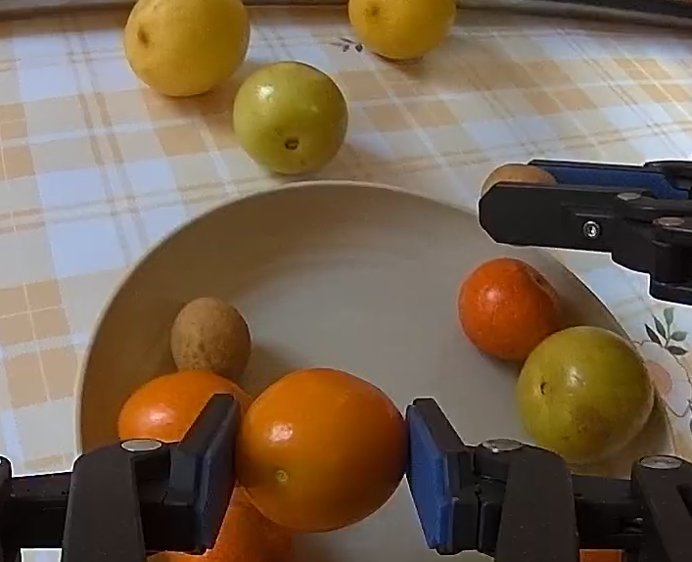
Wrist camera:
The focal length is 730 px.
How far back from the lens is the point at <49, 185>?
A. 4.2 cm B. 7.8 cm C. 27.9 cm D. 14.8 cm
C. 27.9 cm
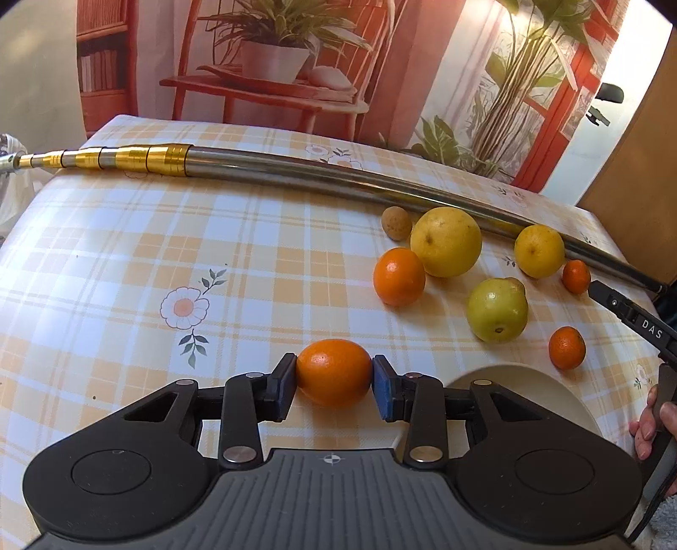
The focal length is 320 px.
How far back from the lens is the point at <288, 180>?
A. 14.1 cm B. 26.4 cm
B. 26.4 cm
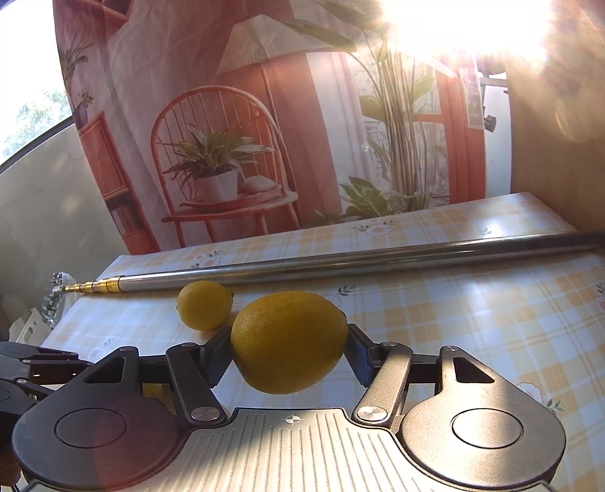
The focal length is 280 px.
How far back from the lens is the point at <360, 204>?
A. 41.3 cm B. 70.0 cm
B. 70.0 cm
